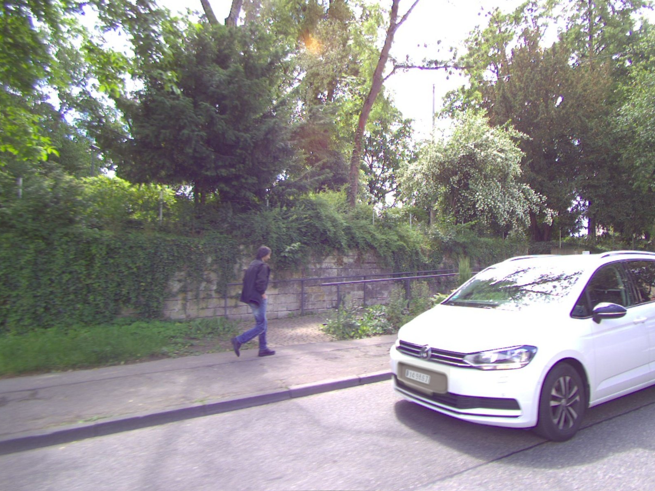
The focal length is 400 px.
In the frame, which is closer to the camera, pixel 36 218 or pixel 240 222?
pixel 36 218

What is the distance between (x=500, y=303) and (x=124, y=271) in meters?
6.82

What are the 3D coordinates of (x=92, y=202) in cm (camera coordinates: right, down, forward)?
(-478, -83, 827)

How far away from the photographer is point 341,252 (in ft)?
35.6

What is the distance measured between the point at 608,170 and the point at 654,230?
398 centimetres

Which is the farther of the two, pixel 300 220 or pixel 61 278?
pixel 300 220

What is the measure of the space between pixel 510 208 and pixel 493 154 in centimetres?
257

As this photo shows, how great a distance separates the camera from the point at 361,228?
11115 millimetres

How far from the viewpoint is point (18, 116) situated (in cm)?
845

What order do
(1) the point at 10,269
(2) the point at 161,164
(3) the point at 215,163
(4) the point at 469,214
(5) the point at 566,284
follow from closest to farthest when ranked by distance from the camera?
(5) the point at 566,284
(1) the point at 10,269
(3) the point at 215,163
(2) the point at 161,164
(4) the point at 469,214

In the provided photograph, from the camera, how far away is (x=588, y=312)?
3825mm

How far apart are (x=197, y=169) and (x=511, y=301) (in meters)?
7.26

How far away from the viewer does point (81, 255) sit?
7.51 metres

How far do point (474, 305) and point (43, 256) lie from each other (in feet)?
23.7

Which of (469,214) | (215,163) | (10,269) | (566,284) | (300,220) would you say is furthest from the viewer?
(469,214)

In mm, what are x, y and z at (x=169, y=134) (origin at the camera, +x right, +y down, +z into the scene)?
(-3174, -2139, 8163)

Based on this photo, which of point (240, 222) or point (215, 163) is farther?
point (240, 222)

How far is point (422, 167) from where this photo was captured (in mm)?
14213

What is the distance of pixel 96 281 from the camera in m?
7.59

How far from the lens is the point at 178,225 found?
8.87 metres

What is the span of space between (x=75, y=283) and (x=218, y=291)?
2.68 m

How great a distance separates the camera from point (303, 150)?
10.9 m

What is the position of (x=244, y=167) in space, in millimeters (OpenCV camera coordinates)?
(-1815, -1639, 8859)
